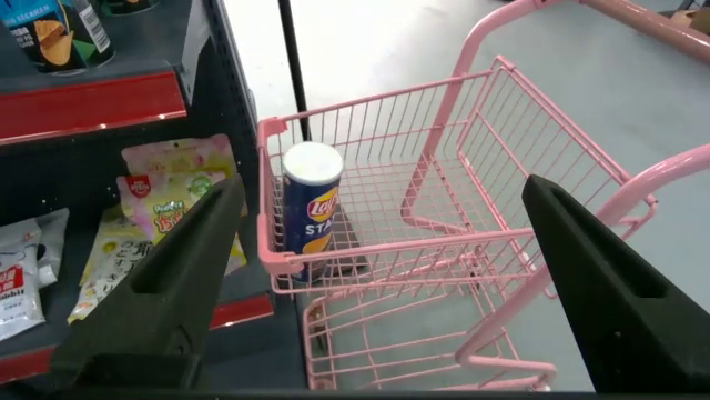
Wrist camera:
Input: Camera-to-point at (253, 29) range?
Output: 2440 mm
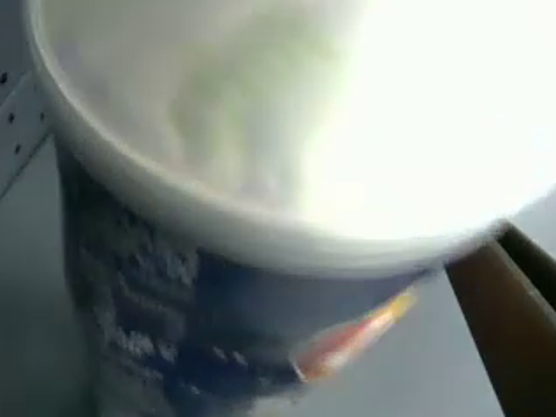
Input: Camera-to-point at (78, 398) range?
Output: 239 mm
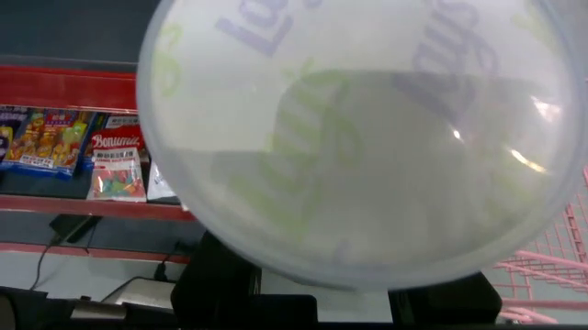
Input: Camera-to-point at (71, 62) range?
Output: 270 mm
